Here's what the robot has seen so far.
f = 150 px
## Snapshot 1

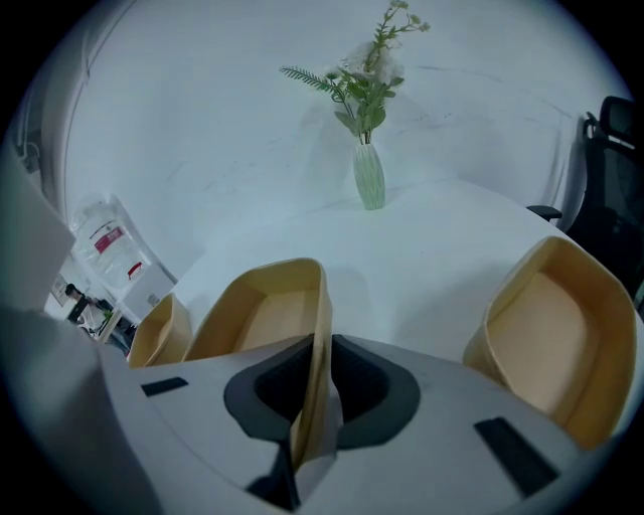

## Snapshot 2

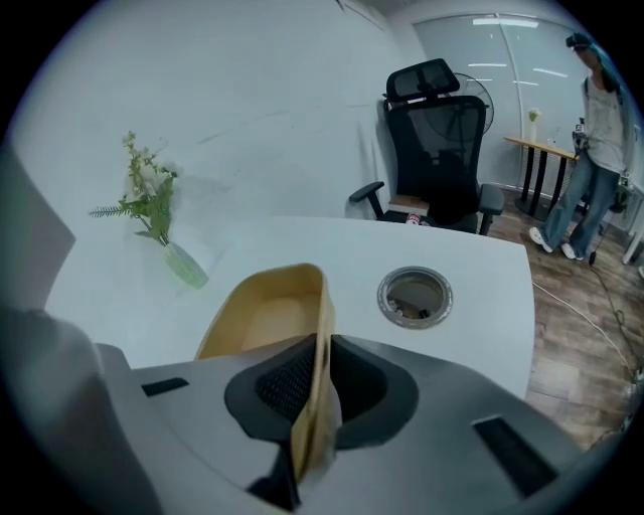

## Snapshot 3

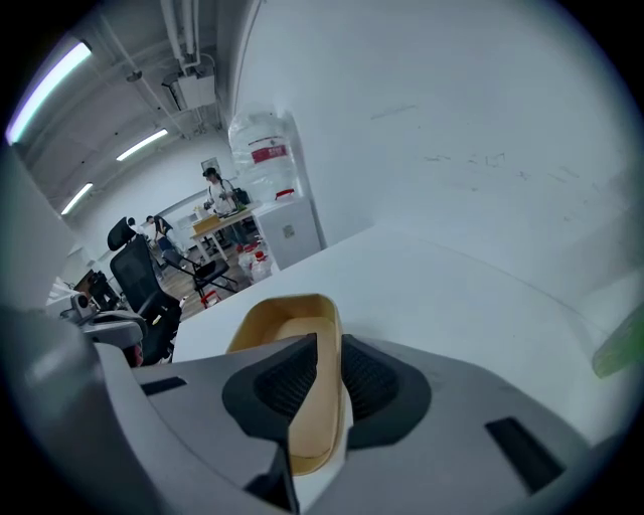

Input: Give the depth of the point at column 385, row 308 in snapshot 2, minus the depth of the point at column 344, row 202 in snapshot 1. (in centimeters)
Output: -26.1 cm.
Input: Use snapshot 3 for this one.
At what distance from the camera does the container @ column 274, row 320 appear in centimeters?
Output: 19.1 cm.
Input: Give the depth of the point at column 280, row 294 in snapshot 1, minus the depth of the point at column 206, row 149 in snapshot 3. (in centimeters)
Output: -294.8 cm.
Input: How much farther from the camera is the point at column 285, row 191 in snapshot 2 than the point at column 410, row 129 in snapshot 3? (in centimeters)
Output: 28.4 cm.
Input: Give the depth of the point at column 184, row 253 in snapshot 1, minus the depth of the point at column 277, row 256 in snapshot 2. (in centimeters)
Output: 26.1 cm.
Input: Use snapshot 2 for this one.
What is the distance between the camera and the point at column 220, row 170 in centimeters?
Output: 35.8 cm.
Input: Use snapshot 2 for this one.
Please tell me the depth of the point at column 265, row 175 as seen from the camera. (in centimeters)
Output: 45.7 cm.
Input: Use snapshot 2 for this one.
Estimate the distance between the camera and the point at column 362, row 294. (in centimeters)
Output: 15.5 cm.
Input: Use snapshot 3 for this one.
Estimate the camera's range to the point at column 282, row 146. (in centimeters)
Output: 64.9 cm.
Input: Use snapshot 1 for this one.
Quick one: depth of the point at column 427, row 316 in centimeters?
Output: 11.4 cm.
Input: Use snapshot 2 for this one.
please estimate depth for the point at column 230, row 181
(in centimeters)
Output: 38.8 cm.
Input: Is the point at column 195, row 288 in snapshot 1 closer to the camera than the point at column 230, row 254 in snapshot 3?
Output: Yep.
